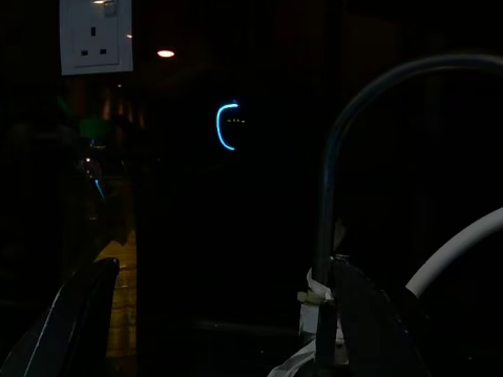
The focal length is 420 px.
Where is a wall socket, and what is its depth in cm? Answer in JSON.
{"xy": [96, 19], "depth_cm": 43.6}
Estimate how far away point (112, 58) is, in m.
0.439
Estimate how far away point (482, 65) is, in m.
0.272
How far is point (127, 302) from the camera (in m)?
0.414
